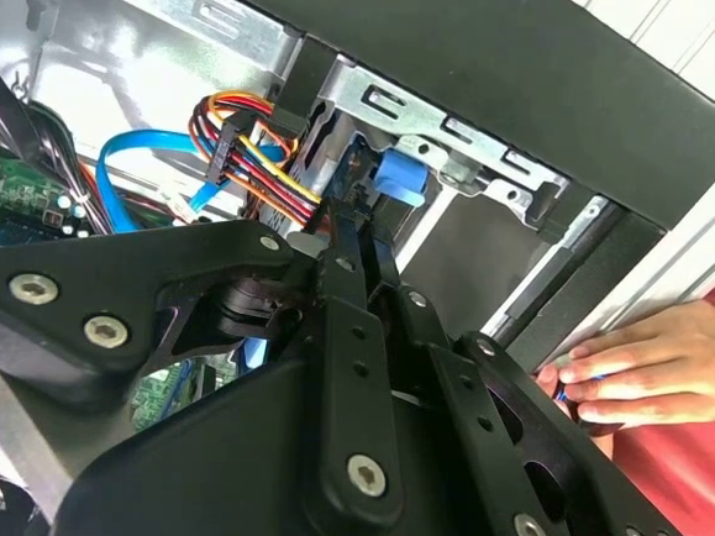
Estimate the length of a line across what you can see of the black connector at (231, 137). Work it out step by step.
Real size ≈ 2.5 cm
Endpoints: (211, 180), (245, 110)
Size in pixels = √((245 − 211)² + (180 − 110)²) = 78 px
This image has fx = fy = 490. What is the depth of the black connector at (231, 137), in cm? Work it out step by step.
Depth = focal length × real size / size in pixels = 490 × 2.5 / 78 = 15.7 cm
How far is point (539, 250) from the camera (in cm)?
17.9
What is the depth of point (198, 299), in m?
0.107
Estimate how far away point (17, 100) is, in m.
0.170
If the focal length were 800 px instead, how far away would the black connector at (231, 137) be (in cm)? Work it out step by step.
Depth = focal length × real size / size in pixels = 800 × 2.5 / 78 = 25.6 cm
